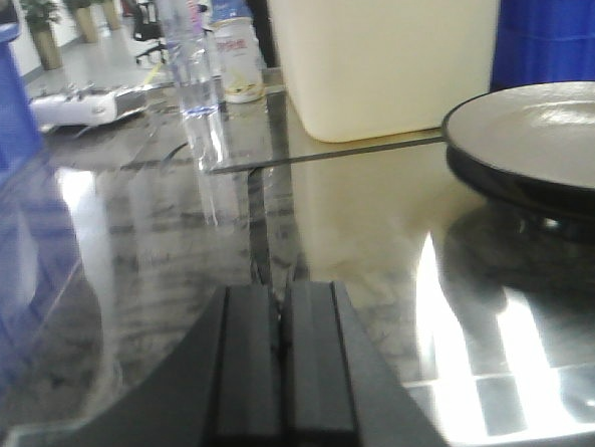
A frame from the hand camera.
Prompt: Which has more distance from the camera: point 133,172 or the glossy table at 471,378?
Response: point 133,172

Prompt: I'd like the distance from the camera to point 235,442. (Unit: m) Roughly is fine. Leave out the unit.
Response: 0.07

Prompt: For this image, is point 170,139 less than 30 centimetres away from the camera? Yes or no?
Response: No.

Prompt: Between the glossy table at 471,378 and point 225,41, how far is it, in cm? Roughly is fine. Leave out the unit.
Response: 63

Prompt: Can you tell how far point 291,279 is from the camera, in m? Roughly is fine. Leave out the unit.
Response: 0.37

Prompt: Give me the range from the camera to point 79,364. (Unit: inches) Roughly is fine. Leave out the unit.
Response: 12

